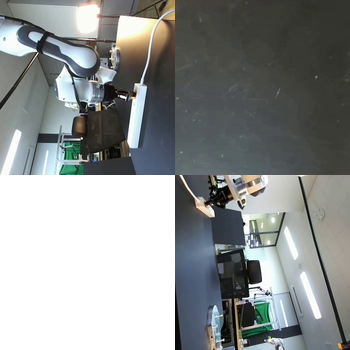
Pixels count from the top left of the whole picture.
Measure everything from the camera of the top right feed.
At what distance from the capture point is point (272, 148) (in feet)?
0.84

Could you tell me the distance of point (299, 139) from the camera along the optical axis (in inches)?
9.57

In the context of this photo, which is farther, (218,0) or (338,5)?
(218,0)

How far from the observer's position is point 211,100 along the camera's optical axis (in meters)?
0.27

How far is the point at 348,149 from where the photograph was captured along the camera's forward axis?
0.746ft

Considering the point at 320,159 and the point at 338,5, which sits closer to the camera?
the point at 338,5

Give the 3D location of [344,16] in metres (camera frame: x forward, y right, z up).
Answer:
(0.198, 0.044, 0.038)

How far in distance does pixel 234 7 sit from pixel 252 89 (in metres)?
0.05

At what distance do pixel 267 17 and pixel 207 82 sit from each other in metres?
0.07

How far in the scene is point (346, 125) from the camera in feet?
0.73

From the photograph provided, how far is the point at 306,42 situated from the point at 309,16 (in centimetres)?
1.5

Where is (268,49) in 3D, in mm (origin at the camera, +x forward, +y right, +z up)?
(230, 4, 23)

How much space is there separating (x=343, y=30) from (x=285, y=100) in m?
0.06

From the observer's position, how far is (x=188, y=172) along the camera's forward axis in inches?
12.15

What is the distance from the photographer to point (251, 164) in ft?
0.89

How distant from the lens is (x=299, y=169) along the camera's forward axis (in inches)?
9.94

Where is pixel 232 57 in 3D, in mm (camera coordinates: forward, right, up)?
(245, -18, 19)

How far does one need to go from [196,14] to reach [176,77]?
0.169 ft

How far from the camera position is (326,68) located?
215mm

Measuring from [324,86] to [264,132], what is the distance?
0.196 ft
